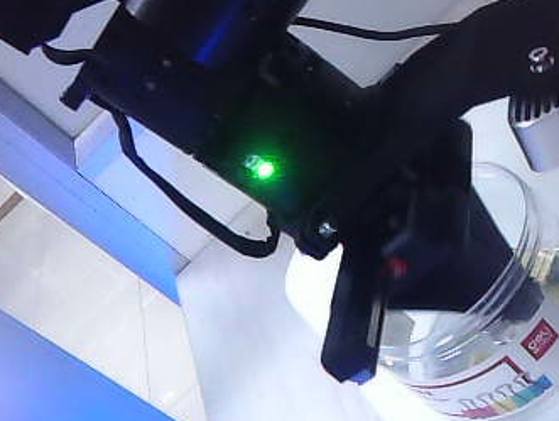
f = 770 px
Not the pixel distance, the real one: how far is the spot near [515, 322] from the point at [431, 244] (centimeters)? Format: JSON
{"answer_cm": 6.0}
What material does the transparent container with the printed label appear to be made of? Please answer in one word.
Plastic
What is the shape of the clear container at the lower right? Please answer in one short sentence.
The clear container is cylindrical.
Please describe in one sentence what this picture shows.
The picture shows a black mechanical device with a glowing green light and black cables, positioned in front of a clear labelled container on a white surface.
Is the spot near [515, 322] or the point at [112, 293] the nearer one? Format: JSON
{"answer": "spot near [515, 322]"}
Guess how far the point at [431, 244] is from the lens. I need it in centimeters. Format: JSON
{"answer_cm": 25.1}
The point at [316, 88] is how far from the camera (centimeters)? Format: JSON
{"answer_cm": 26.5}
